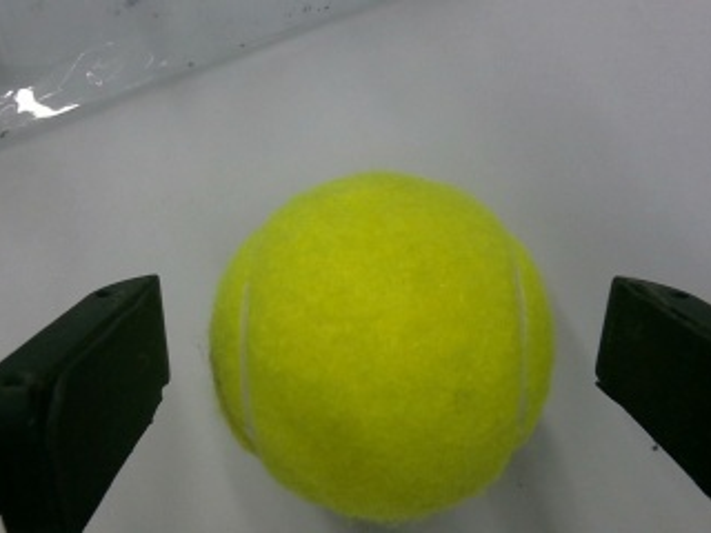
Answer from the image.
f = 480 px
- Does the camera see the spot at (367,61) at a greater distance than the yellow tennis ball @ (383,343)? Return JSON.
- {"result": true}
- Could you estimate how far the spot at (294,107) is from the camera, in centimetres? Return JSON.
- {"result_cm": 14.8}
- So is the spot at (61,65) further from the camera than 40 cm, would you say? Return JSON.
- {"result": false}
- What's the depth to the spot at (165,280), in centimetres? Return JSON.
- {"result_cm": 13.8}
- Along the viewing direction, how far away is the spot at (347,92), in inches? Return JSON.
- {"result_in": 5.9}
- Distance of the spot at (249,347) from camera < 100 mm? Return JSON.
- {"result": true}
